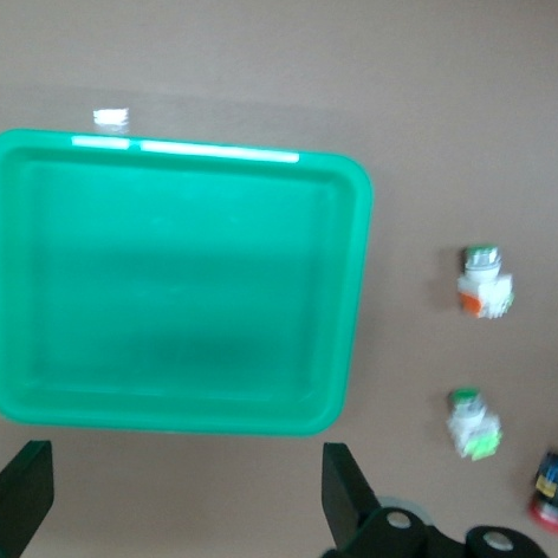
1. gripper pushed 60 cm where it points... still short of the green tray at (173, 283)? (Y/N)
N.
2. Compared with the jaws, is the green tray on the left or the right?
Left.
3. Operator here: in the gripper camera, should I jog up or down to aim at the green tray?
Up.
